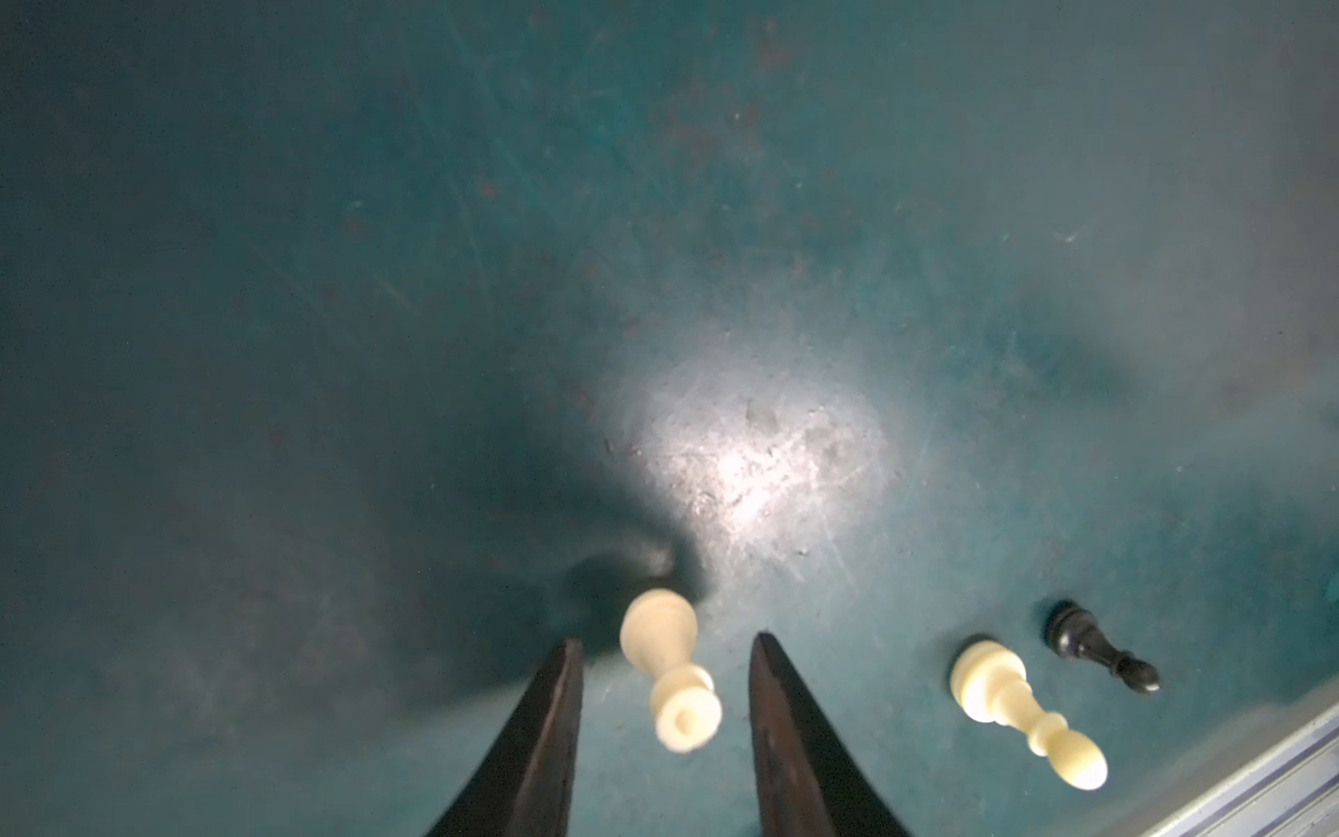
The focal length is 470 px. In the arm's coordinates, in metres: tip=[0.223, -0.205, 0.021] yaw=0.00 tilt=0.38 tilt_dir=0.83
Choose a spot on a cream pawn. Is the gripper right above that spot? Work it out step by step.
Cream pawn: pixel (669, 669)
Going straight down, the gripper lands at: (664, 673)
Offset right in the picture ≈ 0.000 m
Offset up in the picture ≈ 0.006 m
Picture right, in the arm's axes = (cos(yaw), sin(yaw)) = (cos(0.00), sin(0.00)) = (1.000, 0.000)
Picture up, in the arm's axes = (-sin(yaw), cos(yaw)) = (0.000, 1.000)
Move = offset right * picture right + offset up * picture up = 0.000 * (1.000, 0.000) + 0.006 * (0.000, 1.000) = (0.000, 0.006) m
Goal = tip + move = (0.223, -0.205) + (0.000, 0.006) = (0.223, -0.199) m
Distance to move = sqrt(0.000^2 + 0.006^2) = 0.006 m
Lined up (within 0.02 m)? 0.006 < 0.02, so yes
